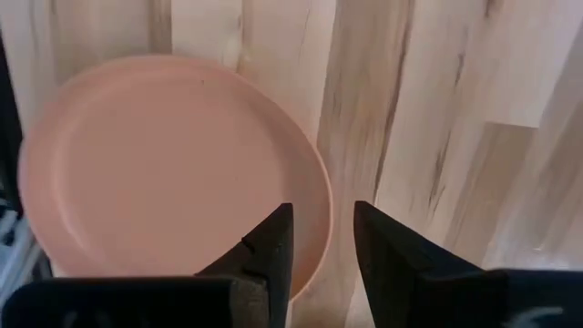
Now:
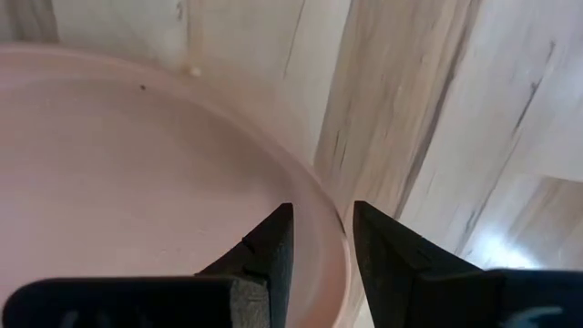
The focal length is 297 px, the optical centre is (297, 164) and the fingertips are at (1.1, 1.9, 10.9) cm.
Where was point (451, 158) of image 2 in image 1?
[414, 112]
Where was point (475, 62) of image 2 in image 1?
[418, 41]
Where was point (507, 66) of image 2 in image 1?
[440, 44]
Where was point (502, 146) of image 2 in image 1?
[449, 100]
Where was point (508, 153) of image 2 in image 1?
[455, 106]
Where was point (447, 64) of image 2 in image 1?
[400, 46]
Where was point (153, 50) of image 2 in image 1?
[220, 52]
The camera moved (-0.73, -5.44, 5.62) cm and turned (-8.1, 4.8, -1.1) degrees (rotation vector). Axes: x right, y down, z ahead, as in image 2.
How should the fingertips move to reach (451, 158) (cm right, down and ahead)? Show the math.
Same point in image 1: (414, 112)
Lens distortion: small
Corrected for the turn = (414, 112) rotated by (8.1, -4.8, 1.1) degrees = (391, 72)
Disparity in y = 72 - 158 = -86 px
Pixels from centre = 72 - 164 = -92 px
Depth = (focal length * move down - pixels from centre * move ahead) / disparity = (297 * (-5.44) - (-92) * 5.62) / (-86) = (-1615.68 - (-517.04)) / (-86) = -1098.64 / (-86) = 12.8 cm
Right of the camera = (x - centre x) * depth / focal length = (451 - 297) * 12.8 / 297 = 6.6 cm
Down from the camera = (y - centre y) * depth / focal length = (158 - 164) * 12.8 / 297 = -0.3 cm
From the fingertips = (right, down, depth) - fingertips = (6.6, -0.3, 12.8) - (1.1, 1.9, 10.9) = (5.5, -2.2, 1.9) cm
Would the fingertips close on that exact spot? no
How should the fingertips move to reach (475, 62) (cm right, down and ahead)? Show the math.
Same point in image 1: (418, 41)
Lens distortion: small
Corrected for the turn = (418, 41) rotated by (8.1, -4.8, 1.1) degrees = (400, -4)
Disparity in x = 400 - 475 = -75 px
Pixels from centre = 400 - 297 = 103 px
Depth = (focal length * move right - pixels from centre * move ahead) / disparity = (297 * (-0.73) - 103 * 5.62) / (-75) = (-216.81 - 578.86) / (-75) = -795.67 / (-75) = 10.6 cm
Right of the camera = (x - centre x) * depth / focal length = (475 - 297) * 10.6 / 297 = 6.4 cm
Down from the camera = (y - centre y) * depth / focal length = (62 - 164) * 10.6 / 297 = -3.6 cm
From the fingertips = (right, down, depth) - fingertips = (6.4, -3.6, 10.6) - (1.1, 1.9, 10.9) = (5.3, -5.5, -0.3) cm
Would the fingertips close on that exact spot? no
